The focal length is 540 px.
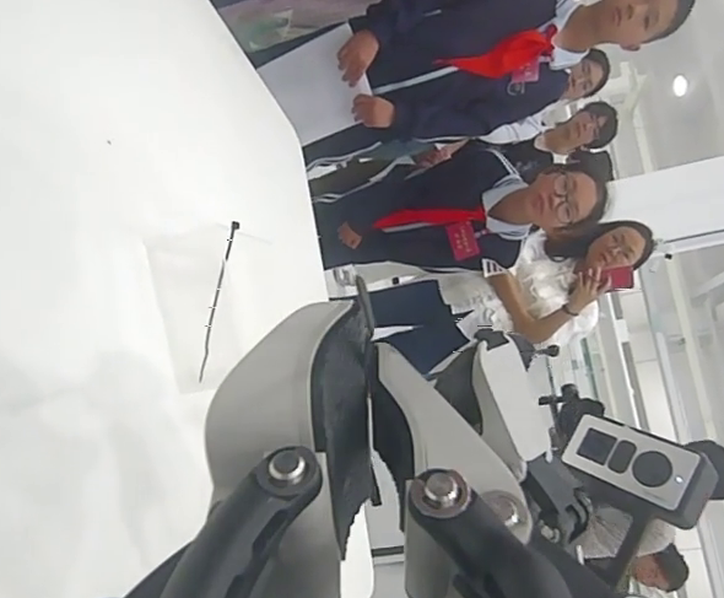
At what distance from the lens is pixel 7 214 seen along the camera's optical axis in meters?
0.219

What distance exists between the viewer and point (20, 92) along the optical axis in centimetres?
23.7

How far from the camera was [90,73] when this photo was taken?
0.294m

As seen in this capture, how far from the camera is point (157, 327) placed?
324 millimetres

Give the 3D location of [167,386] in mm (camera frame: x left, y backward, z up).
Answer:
(117, -323, -53)

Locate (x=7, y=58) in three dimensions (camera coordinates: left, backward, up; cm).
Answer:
(15.3, -23.3, 10.3)

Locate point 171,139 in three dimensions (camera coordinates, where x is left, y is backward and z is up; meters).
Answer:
(0.135, -0.382, 0.112)

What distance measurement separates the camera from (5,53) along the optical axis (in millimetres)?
232

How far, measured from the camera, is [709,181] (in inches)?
96.33

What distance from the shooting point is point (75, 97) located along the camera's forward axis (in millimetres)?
278

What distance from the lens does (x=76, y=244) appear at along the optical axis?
0.260 metres

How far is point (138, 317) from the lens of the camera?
30.4 centimetres
